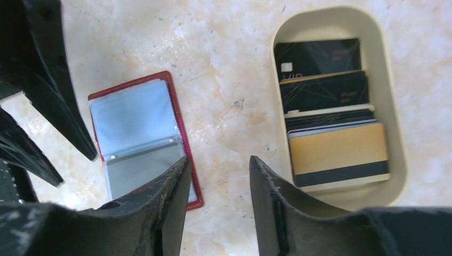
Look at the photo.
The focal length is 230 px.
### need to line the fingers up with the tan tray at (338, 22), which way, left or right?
right

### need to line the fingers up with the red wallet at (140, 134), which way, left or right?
left

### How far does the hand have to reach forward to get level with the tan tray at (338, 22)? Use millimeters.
Something like 168 mm.

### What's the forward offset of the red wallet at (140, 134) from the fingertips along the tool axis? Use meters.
The red wallet at (140, 134) is 0.080 m ahead.

